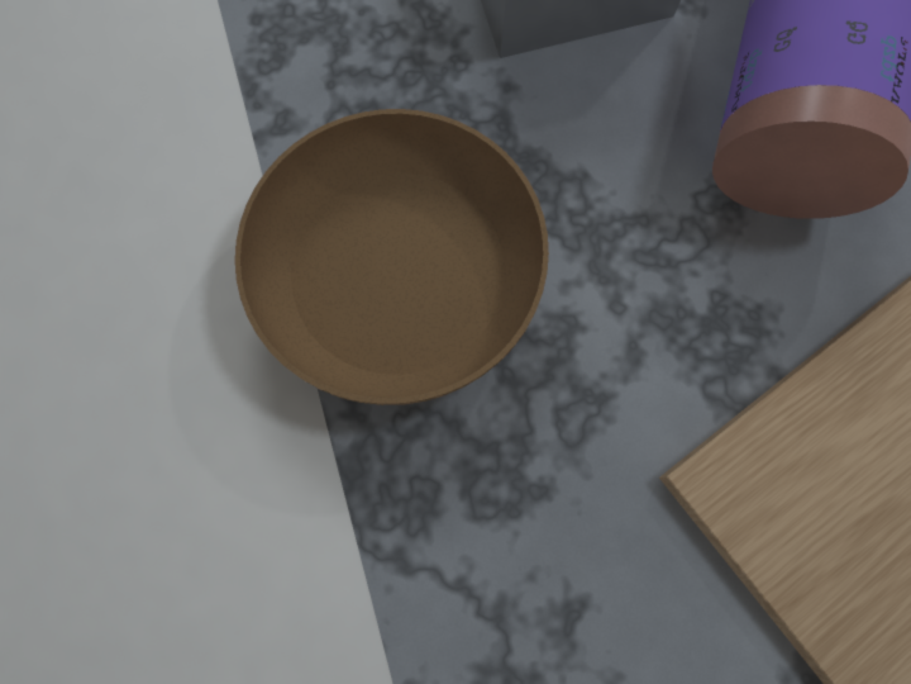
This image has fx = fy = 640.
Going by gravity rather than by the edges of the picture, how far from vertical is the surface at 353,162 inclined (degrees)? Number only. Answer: 45
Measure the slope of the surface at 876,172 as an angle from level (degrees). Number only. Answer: 90
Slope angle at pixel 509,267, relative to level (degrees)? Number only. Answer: 34
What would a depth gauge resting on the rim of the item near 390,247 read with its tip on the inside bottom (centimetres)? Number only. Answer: 2.5
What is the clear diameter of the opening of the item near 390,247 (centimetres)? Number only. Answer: 11.7
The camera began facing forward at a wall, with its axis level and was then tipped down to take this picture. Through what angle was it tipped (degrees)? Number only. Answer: 76
